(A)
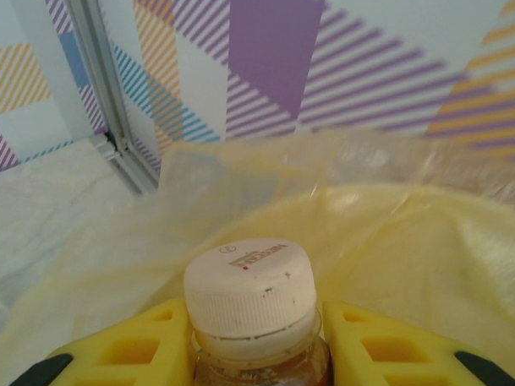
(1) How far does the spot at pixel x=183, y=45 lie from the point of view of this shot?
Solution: From the lens, the spot at pixel x=183, y=45 is about 33.4 centimetres away.
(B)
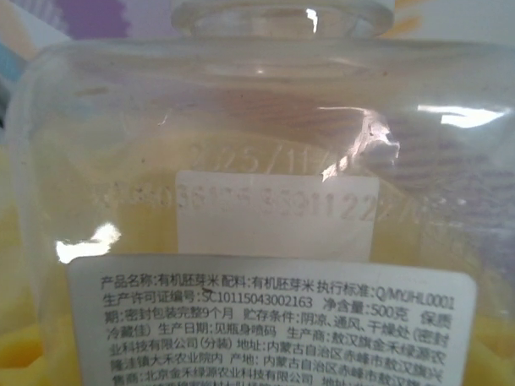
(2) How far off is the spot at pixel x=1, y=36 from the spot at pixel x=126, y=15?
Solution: Measured point to point, the spot at pixel x=126, y=15 and the spot at pixel x=1, y=36 are 26.5 centimetres apart.
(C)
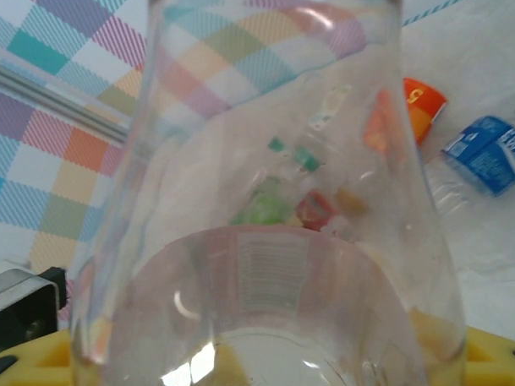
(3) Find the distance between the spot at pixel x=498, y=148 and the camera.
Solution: Seen from the camera, the spot at pixel x=498, y=148 lies at a depth of 27.4 centimetres.
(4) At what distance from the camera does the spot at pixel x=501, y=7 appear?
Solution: From the viewpoint of this photo, the spot at pixel x=501, y=7 is 37.8 centimetres away.
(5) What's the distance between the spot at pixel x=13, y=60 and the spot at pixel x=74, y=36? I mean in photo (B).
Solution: The direct distance between the spot at pixel x=13, y=60 and the spot at pixel x=74, y=36 works out to 19.8 centimetres.
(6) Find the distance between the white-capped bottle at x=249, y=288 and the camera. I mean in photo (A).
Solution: Along the camera's viewing axis, the white-capped bottle at x=249, y=288 is 6.9 centimetres out.
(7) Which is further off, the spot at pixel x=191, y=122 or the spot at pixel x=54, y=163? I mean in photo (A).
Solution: Comparing how far the spot at pixel x=191, y=122 and the spot at pixel x=54, y=163 are from the camera, the farther is the spot at pixel x=54, y=163.
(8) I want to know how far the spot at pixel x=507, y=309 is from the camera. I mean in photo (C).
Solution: The distance between the camera and the spot at pixel x=507, y=309 comes out to 28.3 centimetres.
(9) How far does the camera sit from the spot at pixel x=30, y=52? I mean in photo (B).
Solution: In camera coordinates, the spot at pixel x=30, y=52 has a depth of 36.6 centimetres.
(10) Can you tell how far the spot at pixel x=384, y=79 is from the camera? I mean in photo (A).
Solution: The camera depth at the spot at pixel x=384, y=79 is 18.8 centimetres.
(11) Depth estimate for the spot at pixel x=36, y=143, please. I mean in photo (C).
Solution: Looking through the camera, the spot at pixel x=36, y=143 is about 72.6 centimetres away.
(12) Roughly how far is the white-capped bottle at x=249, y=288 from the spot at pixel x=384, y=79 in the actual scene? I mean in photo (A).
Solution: The spot at pixel x=384, y=79 lies at a distance from the white-capped bottle at x=249, y=288 of about 16.3 centimetres.
